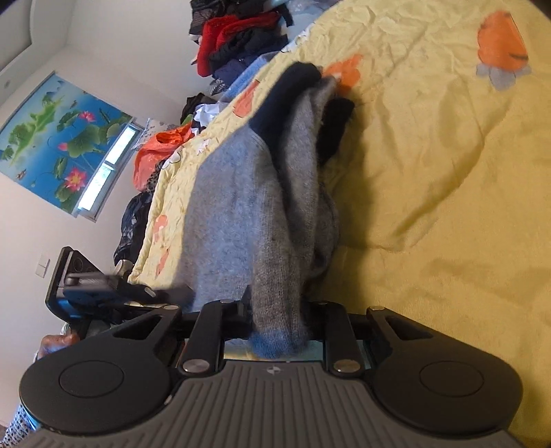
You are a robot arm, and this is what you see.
Q1. quick check: the point at column 487, row 225 or the point at column 122, row 156 closer to cam?
A1. the point at column 487, row 225

Q2. How far does the camera sit from the point at column 189, row 72? Use centimetres.
A2. ~225.2 cm

Q3. Need depth of the point at column 425, row 288 from the camera. Use centimetres.
A3. ~9.6 cm

